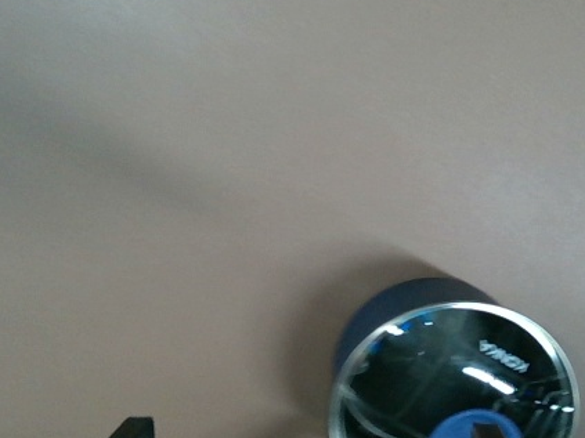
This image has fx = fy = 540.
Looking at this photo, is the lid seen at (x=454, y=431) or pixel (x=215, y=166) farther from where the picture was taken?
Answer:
pixel (x=215, y=166)
